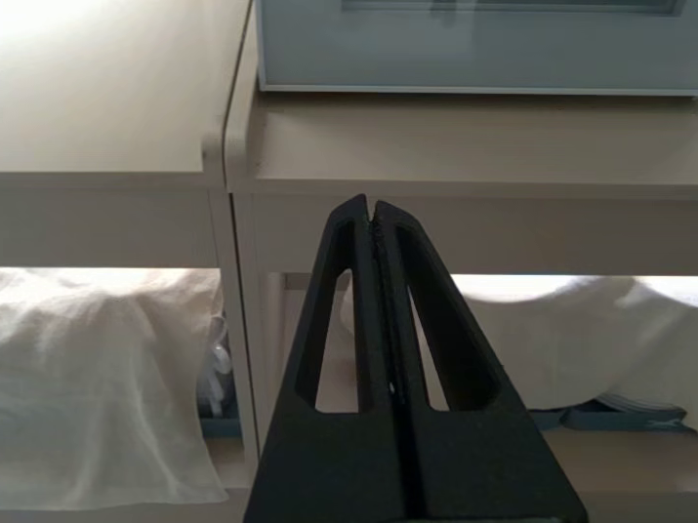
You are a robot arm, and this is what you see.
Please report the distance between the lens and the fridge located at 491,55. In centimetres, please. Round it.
49 centimetres
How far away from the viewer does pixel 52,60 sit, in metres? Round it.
0.55 metres
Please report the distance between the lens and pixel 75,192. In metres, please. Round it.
0.45 metres
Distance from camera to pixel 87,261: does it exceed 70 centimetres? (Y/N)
N
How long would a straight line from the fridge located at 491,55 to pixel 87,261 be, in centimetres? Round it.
35 centimetres
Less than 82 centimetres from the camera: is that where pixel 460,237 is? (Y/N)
Y
